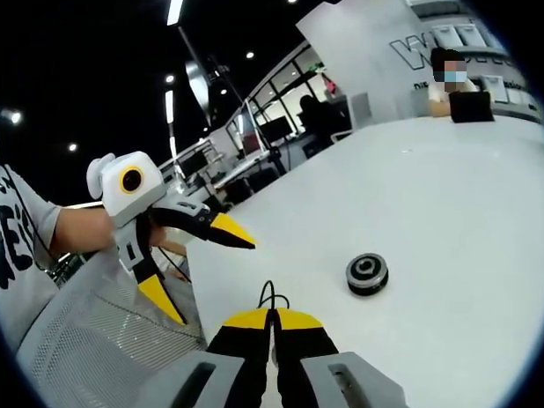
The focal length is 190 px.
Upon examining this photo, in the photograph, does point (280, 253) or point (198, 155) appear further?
point (198, 155)

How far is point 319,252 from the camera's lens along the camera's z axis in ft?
0.79

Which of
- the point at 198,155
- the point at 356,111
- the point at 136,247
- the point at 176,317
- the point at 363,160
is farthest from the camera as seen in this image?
the point at 198,155

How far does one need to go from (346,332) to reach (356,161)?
0.48 m

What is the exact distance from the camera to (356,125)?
4.934 ft

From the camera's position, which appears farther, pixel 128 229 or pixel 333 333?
pixel 128 229

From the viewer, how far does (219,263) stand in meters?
0.35

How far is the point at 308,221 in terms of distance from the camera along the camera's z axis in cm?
33.3

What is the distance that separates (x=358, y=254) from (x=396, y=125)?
2.792 feet

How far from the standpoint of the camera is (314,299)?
0.17 m

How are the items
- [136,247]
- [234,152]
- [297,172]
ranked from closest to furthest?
[136,247] → [297,172] → [234,152]

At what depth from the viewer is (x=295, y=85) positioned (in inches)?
125.56

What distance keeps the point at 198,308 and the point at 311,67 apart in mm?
3741

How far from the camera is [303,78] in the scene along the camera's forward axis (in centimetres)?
298.1

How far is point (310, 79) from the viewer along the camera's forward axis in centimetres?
289.1

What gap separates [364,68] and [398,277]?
2.56m

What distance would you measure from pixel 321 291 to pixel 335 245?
7.6 centimetres

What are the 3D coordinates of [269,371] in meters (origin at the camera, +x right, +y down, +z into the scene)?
(-0.002, 0.148, 0.116)

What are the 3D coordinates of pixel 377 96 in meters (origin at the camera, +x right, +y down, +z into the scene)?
(1.312, -1.380, 1.792)

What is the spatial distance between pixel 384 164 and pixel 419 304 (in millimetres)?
376

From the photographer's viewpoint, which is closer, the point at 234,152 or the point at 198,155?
the point at 198,155

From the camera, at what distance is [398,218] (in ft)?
0.70

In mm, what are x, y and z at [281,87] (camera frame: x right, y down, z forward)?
(193, -2486, 3420)
